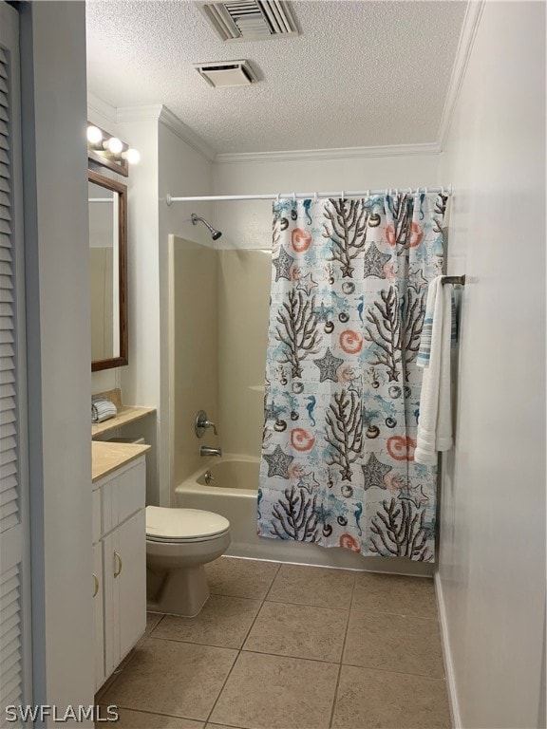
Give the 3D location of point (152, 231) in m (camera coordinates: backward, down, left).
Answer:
(-3.22, -0.74, 0.67)

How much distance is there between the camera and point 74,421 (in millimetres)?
1412

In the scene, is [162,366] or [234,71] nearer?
[234,71]

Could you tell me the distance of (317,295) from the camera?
3121 millimetres

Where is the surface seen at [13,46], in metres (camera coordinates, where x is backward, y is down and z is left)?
(-1.21, -0.66, 0.54)

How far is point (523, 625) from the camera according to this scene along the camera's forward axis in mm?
1093

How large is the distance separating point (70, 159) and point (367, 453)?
85.9 inches

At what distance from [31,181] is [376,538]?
2546 mm

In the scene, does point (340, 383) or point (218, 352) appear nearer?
point (340, 383)

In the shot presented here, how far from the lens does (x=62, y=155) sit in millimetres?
1336

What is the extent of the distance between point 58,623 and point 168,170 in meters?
2.60

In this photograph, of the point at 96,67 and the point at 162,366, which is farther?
the point at 162,366

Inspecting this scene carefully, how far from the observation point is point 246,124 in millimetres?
3373

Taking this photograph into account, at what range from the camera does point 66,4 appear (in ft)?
4.38

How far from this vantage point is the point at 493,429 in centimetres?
147

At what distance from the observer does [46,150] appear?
1.28 m

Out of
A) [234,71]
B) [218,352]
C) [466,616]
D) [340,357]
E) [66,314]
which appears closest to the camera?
[66,314]

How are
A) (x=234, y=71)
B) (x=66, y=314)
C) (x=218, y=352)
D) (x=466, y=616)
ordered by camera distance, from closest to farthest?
(x=66, y=314) → (x=466, y=616) → (x=234, y=71) → (x=218, y=352)

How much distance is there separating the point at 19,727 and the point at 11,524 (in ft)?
1.51

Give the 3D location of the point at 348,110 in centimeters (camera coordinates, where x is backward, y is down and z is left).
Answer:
(-307, -134, -40)

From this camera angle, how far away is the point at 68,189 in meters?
1.37

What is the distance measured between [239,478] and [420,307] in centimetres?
181

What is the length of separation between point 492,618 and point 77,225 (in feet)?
4.51
